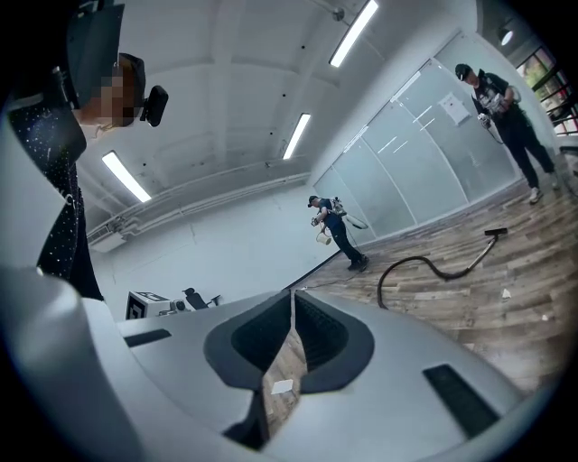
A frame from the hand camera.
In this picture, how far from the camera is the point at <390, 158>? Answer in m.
It's about 2.29 m away.
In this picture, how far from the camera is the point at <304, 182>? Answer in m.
It's about 4.87 m away.
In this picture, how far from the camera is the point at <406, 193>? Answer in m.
It's about 2.31 m away.
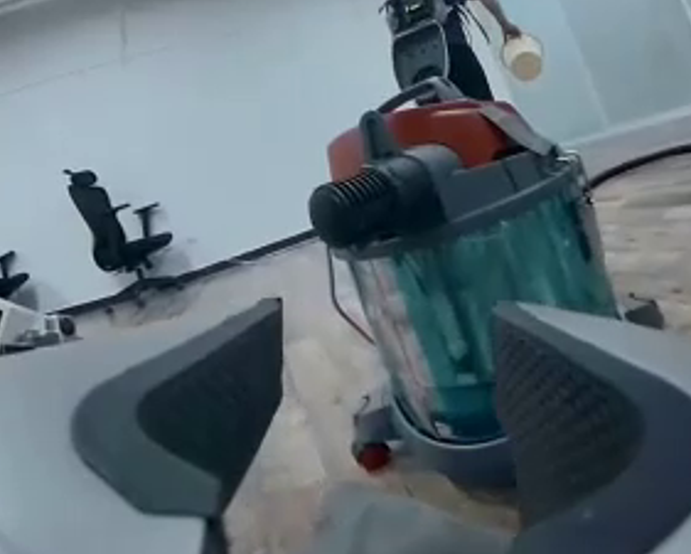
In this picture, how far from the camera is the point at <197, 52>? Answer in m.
It's about 3.10 m away.
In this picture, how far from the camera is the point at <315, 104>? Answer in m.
It's about 3.45 m away.
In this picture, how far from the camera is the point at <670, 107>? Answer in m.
It's about 2.13 m away.
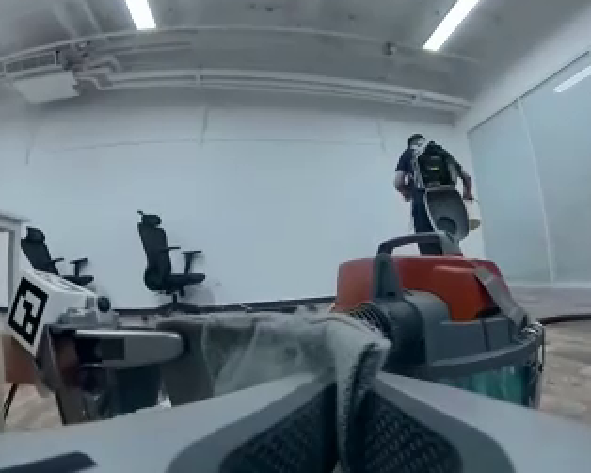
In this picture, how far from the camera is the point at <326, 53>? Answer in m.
It's about 3.83 m away.
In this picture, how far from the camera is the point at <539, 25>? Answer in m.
It's about 2.20 m away.
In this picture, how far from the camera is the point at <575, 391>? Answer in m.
It's about 0.54 m away.
